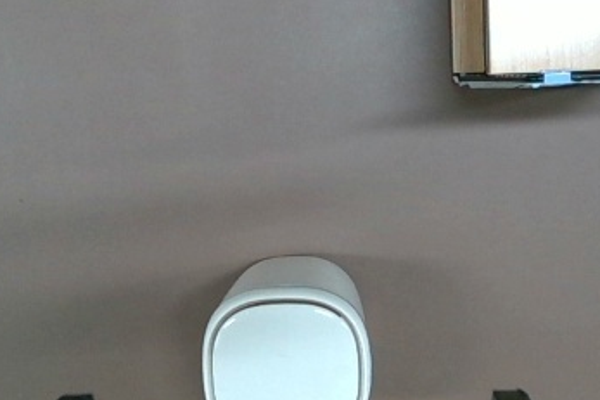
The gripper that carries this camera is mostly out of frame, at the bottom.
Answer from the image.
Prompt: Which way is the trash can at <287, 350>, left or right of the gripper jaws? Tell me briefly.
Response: Left, that's it.

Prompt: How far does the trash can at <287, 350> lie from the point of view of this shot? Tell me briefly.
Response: Approximately 52.4 centimeters.

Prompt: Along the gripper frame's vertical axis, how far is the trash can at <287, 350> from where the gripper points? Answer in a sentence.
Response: Move 14.5 centimeters down.

